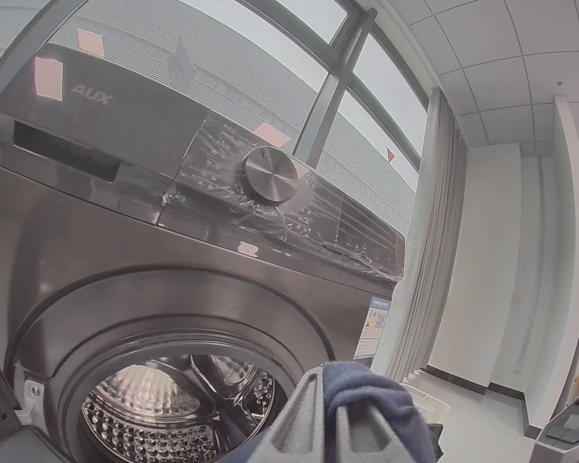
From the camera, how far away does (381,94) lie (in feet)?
4.807

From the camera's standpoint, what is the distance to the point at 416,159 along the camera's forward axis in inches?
69.88

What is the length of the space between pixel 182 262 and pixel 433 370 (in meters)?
2.692

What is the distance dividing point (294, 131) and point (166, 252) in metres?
1.170

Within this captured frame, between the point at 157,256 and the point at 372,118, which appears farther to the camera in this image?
the point at 372,118

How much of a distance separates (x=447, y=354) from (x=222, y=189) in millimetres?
2632

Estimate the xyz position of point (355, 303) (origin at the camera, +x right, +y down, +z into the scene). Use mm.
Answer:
(96, 106, 298)

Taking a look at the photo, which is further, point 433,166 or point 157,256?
point 433,166

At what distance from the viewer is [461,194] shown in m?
2.043

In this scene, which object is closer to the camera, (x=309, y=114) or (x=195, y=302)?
(x=195, y=302)

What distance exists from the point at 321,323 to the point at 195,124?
26.8 cm

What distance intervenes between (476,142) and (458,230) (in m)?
1.240

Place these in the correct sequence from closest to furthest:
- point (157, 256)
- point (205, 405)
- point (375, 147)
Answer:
1. point (157, 256)
2. point (205, 405)
3. point (375, 147)

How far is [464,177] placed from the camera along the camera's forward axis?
7.073ft

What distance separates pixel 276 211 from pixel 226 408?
22.63 inches

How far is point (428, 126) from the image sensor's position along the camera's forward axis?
65.83 inches

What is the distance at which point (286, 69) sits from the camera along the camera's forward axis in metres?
1.117

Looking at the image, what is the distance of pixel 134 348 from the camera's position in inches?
6.40

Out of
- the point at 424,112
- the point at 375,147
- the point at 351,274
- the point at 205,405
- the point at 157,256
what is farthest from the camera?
the point at 424,112

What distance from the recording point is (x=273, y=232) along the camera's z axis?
22.4 centimetres

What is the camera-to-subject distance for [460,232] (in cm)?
204.7

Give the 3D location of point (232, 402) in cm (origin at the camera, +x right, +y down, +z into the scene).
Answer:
(-17.9, 47.1, 49.5)

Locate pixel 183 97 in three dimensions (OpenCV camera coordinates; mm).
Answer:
(-103, -127, 184)
